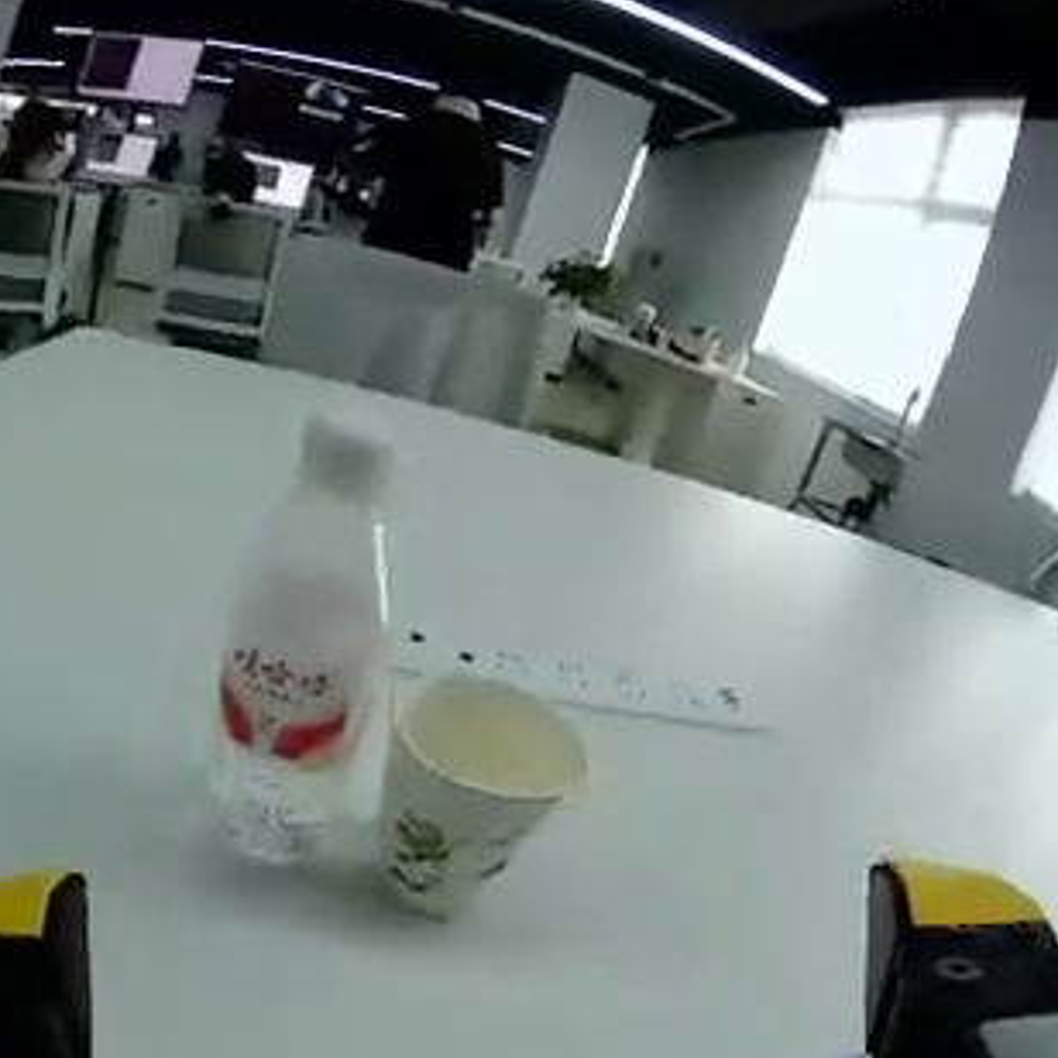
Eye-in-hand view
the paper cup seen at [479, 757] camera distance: 26.8 centimeters
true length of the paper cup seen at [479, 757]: 8.7 centimeters
